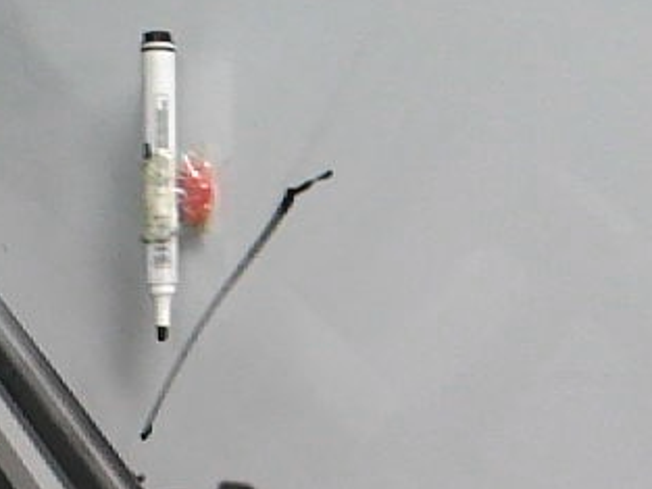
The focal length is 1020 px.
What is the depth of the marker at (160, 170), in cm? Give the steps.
Physical span: about 13.6 cm
Edges: (159, 32), (162, 340)
Span in pixels = sqrt((162 - 159)^2 + (340 - 32)^2) = 308 px
Depth = focal length * physical span / span in pixels = 1020 * 13.6 / 308 = 45.0 cm
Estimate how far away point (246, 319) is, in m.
0.446
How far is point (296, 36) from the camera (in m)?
0.417
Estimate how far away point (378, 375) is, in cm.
40.1
